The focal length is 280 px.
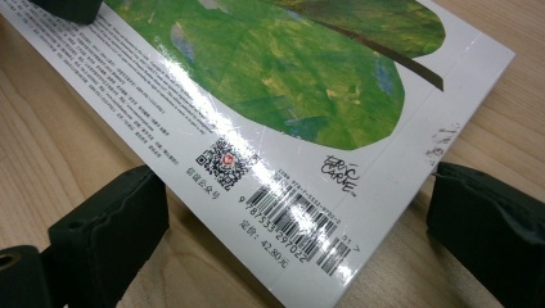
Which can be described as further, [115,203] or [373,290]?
[373,290]

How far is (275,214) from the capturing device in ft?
0.258

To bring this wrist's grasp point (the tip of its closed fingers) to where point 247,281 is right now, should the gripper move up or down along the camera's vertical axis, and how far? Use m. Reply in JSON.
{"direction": "down", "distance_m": 0.035}

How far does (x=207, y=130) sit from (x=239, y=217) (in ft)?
0.097

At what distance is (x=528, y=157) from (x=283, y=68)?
99 mm

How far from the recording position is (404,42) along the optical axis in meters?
0.107

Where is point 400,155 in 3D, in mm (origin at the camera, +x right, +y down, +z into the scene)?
(41, 1, 88)

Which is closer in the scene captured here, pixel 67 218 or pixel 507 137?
pixel 67 218

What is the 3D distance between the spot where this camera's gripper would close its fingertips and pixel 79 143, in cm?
9.1

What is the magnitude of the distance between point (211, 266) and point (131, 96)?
62 millimetres

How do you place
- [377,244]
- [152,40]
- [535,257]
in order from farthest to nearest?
[152,40] > [377,244] > [535,257]

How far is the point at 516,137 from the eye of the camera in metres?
0.110

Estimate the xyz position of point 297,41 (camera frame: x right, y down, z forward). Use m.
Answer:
(0.010, -0.042, 0.104)

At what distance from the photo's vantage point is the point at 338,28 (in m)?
0.108

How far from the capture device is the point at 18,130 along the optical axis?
0.122 meters

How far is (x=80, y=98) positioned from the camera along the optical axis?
5.06 inches

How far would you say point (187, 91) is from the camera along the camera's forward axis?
9.4 centimetres

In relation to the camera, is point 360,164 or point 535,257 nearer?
point 535,257

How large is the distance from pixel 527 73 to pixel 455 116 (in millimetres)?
64

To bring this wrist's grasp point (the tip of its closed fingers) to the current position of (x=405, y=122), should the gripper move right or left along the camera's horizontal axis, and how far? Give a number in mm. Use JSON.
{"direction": "right", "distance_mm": 36}

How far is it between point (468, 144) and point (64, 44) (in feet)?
0.518

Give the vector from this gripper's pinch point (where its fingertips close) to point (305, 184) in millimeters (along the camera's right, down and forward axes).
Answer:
(1, 2, -30)

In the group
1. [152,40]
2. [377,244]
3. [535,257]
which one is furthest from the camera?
[152,40]

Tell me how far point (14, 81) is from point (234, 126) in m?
0.126

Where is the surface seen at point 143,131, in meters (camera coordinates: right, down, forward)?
(-0.041, -0.007, 0.088)

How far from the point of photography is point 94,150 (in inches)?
4.53

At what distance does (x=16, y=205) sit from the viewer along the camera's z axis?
10.5 cm
